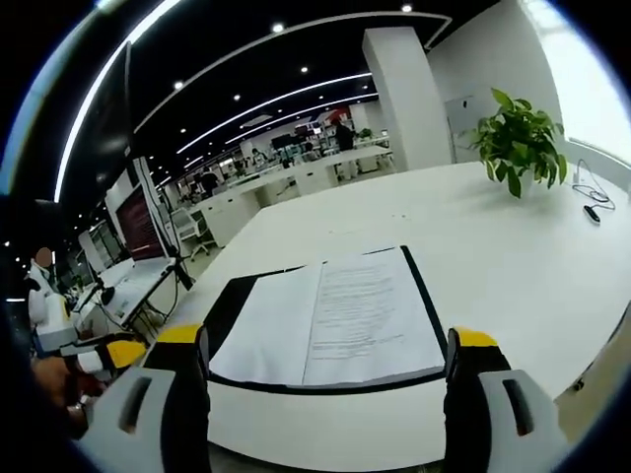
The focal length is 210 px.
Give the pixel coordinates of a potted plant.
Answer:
[518,143]

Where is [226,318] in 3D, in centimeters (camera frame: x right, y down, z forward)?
(-22.1, 17.5, 41.3)

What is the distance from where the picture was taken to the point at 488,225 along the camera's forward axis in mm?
418

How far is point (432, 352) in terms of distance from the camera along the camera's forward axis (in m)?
0.215

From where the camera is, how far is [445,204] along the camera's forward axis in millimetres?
591

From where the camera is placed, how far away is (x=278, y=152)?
212.01 inches

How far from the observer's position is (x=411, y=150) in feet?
8.005

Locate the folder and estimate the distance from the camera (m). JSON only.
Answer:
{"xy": [331, 321], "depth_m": 0.322}

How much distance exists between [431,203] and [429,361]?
1.823ft

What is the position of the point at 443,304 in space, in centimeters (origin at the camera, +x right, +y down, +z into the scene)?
(19.4, 10.1, 28.8)

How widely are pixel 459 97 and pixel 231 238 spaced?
166.80 inches

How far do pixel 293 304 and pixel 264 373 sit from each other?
6.16 inches

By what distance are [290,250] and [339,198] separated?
431mm

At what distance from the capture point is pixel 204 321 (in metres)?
0.422

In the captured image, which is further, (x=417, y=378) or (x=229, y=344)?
(x=229, y=344)

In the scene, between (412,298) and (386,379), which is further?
(412,298)

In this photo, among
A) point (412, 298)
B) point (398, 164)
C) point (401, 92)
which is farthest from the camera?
point (398, 164)

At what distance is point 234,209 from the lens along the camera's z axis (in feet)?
8.421

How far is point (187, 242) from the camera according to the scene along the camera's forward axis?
2.896 m
